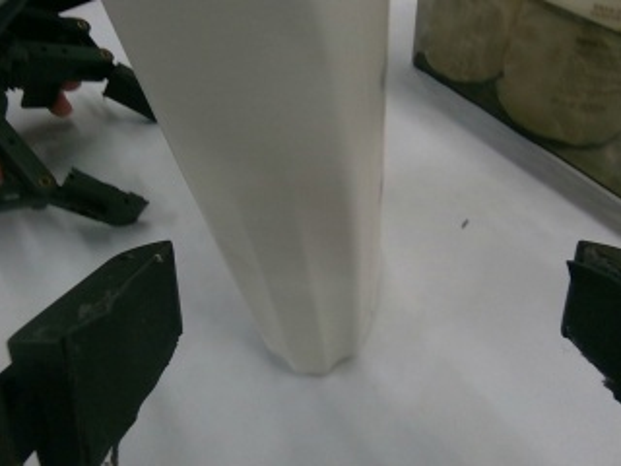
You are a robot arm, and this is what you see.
Operator: Work out how far point (600, 432) is from the camera's viewpoint. Answer in metres.
Robot: 0.158 m.
Operator: From where the camera is, is point (548, 109) the more distant one compared to point (321, 395)? Answer yes or no.
Robot: Yes.
Operator: Find the depth of point (65, 445). Answer in metres.
Robot: 0.060 m.
Operator: distance from point (513, 45) to point (65, 445) in metres?
Robot: 0.249 m.
Operator: Range to point (587, 37) in metres?
Robot: 0.184 m.
Operator: How far is point (513, 45) from me, looking through this camera in metres?
Robot: 0.219 m.
Operator: So how far away from us is point (348, 327) in this picture in metres?
Robot: 0.160 m.
Operator: So how far is point (348, 327) from point (548, 109) in metres?
Robot: 0.166 m.
